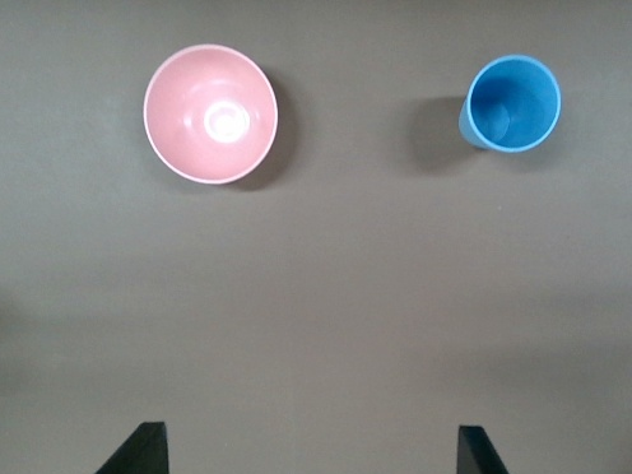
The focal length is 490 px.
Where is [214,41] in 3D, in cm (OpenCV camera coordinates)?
(-11.0, -21.3, 55.5)

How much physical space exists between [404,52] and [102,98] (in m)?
0.34

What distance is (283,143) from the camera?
555mm

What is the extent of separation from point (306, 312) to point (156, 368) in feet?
0.63

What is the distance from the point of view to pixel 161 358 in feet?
1.92

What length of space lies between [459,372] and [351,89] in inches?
13.48

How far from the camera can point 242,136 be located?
0.55 m

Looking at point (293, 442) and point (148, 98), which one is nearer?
point (148, 98)

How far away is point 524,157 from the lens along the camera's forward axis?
53.2 centimetres

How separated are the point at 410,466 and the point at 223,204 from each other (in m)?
0.38

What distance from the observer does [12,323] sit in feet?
1.97

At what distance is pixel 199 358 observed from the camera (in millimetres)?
581

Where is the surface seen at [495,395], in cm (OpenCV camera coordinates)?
(20.8, 18.5, 55.3)

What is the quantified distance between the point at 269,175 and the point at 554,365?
0.39m

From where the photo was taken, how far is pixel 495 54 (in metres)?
0.53

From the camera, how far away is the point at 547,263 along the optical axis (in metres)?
0.54

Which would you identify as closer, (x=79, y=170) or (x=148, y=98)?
(x=148, y=98)

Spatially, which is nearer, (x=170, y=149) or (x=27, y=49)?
(x=170, y=149)

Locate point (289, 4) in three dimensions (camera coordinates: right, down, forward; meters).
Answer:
(-0.027, -0.251, 0.544)

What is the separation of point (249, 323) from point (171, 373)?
0.370 ft

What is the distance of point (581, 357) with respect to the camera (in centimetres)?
54.0
